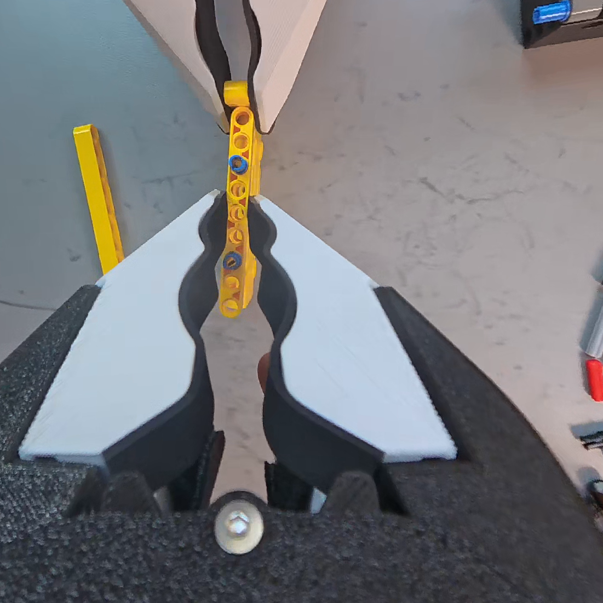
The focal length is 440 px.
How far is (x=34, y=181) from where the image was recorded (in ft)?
0.581

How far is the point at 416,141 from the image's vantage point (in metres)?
0.171

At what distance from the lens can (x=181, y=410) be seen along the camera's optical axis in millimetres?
70

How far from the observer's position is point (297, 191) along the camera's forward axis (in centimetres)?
17.7

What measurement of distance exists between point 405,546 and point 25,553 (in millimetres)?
43

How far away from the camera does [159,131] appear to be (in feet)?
0.560

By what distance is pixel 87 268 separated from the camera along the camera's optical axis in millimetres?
188

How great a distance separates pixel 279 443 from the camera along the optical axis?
81 millimetres

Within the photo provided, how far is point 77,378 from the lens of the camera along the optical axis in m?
0.072

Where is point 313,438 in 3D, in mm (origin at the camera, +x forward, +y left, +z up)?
(73, -1, -20)

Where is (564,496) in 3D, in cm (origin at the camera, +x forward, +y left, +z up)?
(6.8, -3.3, -2.5)

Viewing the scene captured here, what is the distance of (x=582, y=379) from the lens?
0.197 meters

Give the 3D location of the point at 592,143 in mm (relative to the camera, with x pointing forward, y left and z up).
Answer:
(171, -104, 60)
